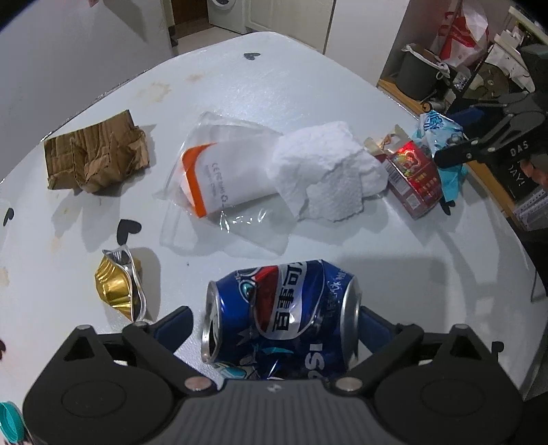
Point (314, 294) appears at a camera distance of 12.7 cm.
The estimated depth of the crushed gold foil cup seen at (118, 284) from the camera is 15.9 cm.
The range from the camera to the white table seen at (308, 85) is 27.9 cm.
